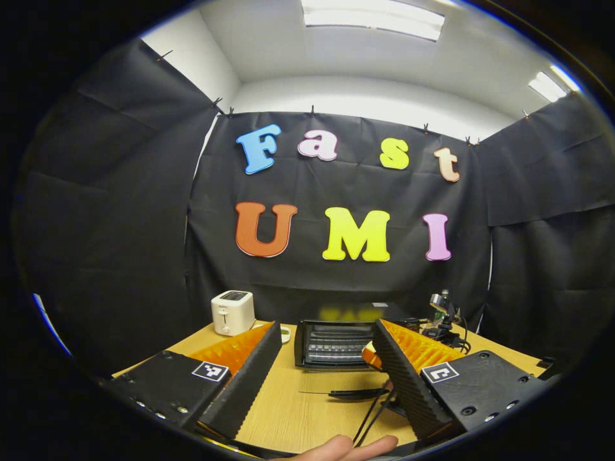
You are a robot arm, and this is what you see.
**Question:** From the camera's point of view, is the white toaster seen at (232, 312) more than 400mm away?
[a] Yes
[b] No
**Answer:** a

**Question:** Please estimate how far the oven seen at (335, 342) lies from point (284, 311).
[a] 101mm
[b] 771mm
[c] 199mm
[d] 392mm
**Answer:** d

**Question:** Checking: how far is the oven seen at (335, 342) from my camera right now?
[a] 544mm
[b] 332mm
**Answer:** a

